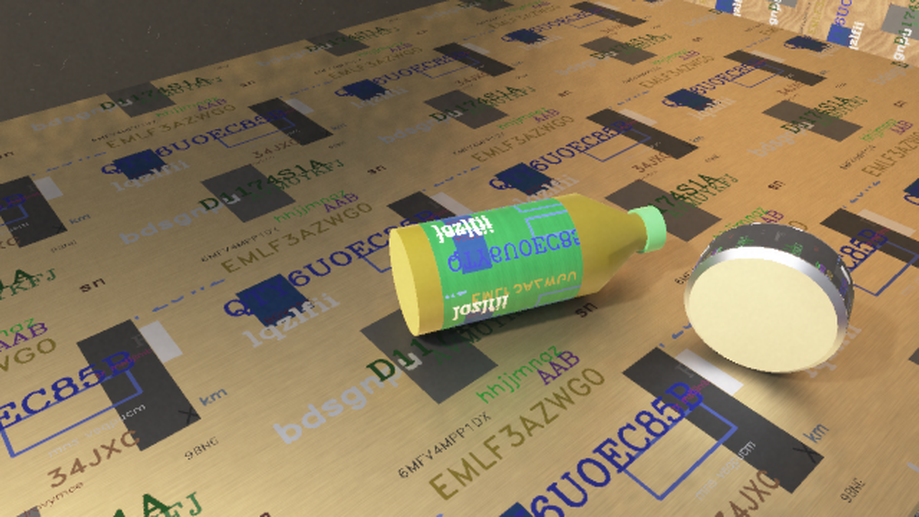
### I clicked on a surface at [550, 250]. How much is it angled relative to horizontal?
Approx. 50 degrees

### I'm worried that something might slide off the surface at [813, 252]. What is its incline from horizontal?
Approx. 19 degrees

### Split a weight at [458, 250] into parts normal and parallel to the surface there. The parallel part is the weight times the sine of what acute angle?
Approx. 30 degrees

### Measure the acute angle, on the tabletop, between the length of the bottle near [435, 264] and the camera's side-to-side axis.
Approx. 19 degrees

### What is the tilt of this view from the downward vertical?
Approx. 52 degrees

